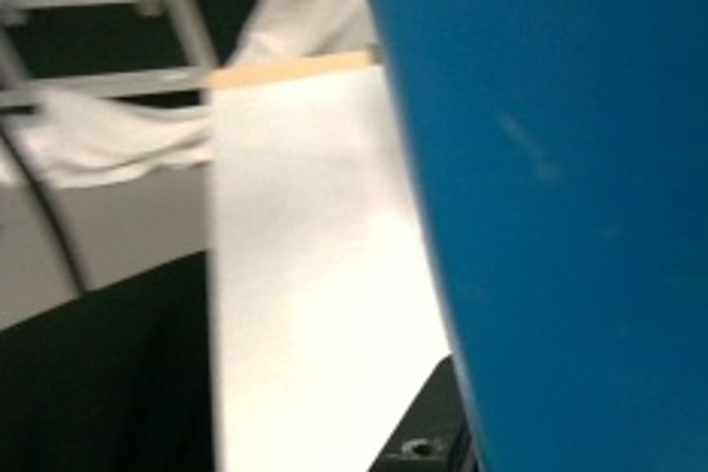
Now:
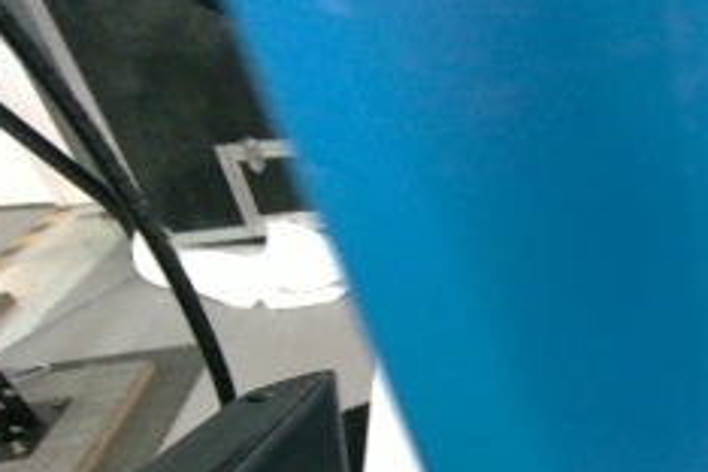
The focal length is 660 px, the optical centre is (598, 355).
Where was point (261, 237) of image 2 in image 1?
[29, 107]
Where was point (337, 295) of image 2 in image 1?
[141, 173]
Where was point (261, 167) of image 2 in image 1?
[17, 19]
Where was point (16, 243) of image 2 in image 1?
out of view
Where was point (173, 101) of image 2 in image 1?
out of view
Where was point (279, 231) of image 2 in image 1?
[56, 99]
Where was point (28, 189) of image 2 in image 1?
out of view
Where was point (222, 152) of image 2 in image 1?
out of view
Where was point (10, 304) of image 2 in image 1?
out of view
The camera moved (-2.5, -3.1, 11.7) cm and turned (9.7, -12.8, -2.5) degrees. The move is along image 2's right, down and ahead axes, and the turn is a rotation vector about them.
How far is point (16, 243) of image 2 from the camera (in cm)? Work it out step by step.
Match in image 1: out of view, so can't triangulate
Depth ≈ 212.6 cm
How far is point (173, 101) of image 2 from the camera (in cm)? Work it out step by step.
Match in image 1: out of view, so can't triangulate
Depth ≈ 156.7 cm
